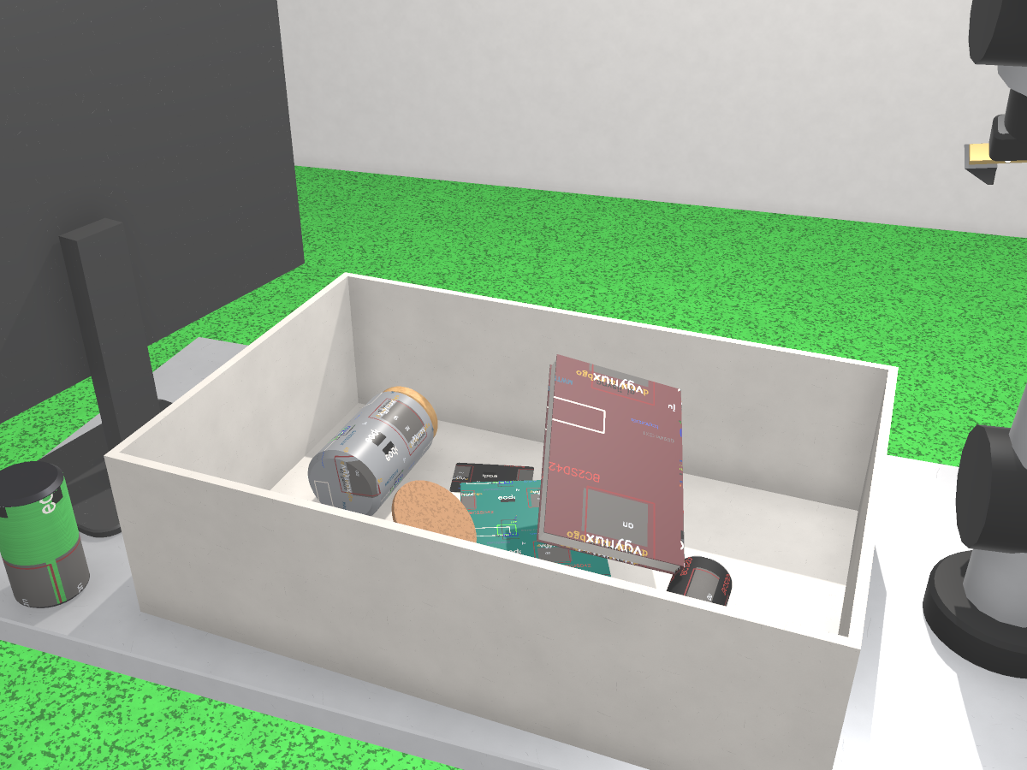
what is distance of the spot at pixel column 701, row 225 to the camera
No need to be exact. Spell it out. Four hundred eight centimetres.
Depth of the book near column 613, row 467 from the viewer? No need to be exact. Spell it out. Ninety-two centimetres.
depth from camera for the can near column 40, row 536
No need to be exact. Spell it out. Eighty-nine centimetres.
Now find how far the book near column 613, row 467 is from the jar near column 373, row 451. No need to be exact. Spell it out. Twenty-five centimetres.
